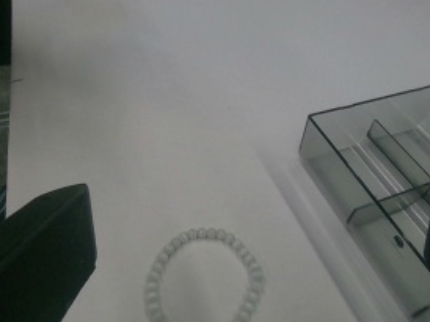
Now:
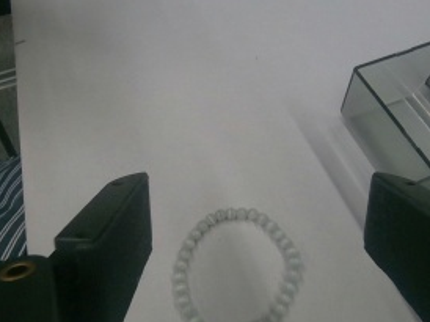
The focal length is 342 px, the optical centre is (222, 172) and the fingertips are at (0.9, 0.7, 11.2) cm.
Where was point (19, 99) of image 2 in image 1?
[10, 130]
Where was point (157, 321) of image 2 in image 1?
out of view
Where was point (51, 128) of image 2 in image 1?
[38, 154]
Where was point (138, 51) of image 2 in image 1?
[125, 95]
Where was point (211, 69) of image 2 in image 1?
[188, 114]
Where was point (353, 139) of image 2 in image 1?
[309, 176]
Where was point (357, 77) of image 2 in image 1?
[311, 123]
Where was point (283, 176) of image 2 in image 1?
[248, 204]
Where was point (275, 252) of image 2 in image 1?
[240, 266]
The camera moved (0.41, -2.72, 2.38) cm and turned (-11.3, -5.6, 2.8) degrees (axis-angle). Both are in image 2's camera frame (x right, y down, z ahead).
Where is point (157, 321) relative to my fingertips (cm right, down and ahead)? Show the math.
Same point in image 1: out of view, so can't triangulate
Depth by eye ≈ 16.2 cm
Right of the camera = (x - centre x) * depth / focal length = (157 - 222) * 16.2 / 342 = -3.1 cm
Down from the camera = (y - centre y) * depth / focal length = (321 - 172) * 16.2 / 342 = 7.1 cm
Offset = (right, down, depth) - fingertips = (-3.1, 7.1, 16.2) - (0.9, 0.7, 11.2) = (-4.0, 6.4, 5.0) cm
If I closed now, would that point be between the fingertips? no
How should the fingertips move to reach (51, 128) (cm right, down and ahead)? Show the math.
Same point in image 1: (38, 154)
Lens distortion: small
With the camera's turn undone = (38, 154) rotated by (11.3, 5.6, -2.8) degrees = (73, 95)
Disparity in y = 95 - 128 = -33 px
Pixels from centre = 95 - 172 = -77 px
Depth = (focal length * move down - pixels from centre * move ahead) / disparity = (342 * (-2.72) - (-77) * 2.38) / (-33) = (-930.24 - (-183.26)) / (-33) = -746.98 / (-33) = 22.6 cm
Right of the camera = (x - centre x) * depth / focal length = (51 - 222) * 22.6 / 342 = -11.3 cm
Down from the camera = (y - centre y) * depth / focal length = (128 - 172) * 22.6 / 342 = -2.9 cm
Offset = (right, down, depth) - fingertips = (-11.3, -2.9, 22.6) - (0.9, 0.7, 11.2) = (-12.2, -3.6, 11.4) cm
If I closed now, would that point be between the fingertips? no
